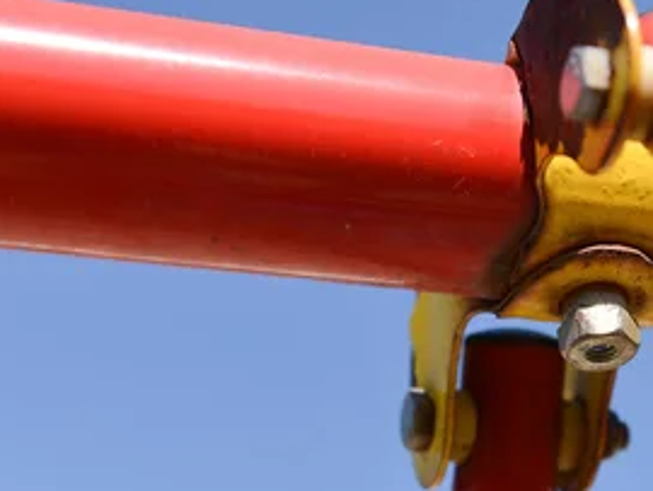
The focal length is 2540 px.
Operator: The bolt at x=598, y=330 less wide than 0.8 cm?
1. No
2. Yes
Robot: 1.
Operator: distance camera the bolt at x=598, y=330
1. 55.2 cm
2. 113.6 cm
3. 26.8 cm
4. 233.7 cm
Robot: 1.
